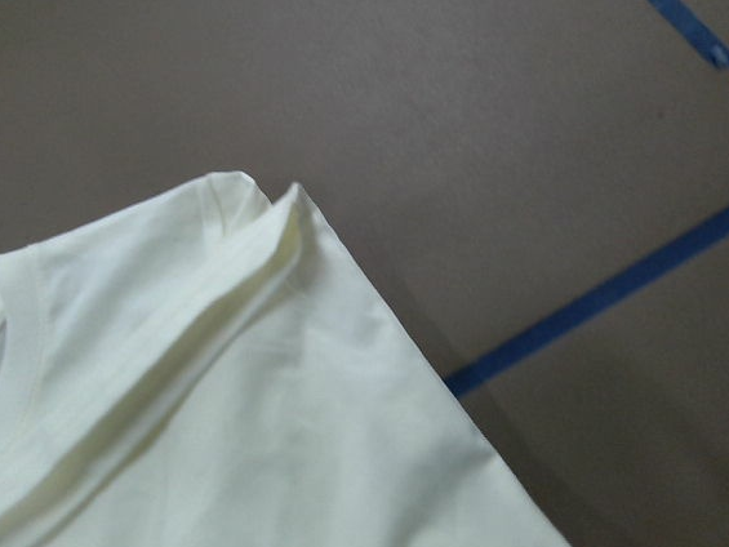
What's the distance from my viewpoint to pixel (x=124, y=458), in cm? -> about 27.5 cm
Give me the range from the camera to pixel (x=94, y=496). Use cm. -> about 27.5 cm
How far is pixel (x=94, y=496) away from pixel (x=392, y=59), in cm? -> about 25.0 cm
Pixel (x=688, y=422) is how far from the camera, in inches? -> about 9.0 in
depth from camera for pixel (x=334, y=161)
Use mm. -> about 286 mm
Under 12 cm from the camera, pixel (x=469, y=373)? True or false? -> false
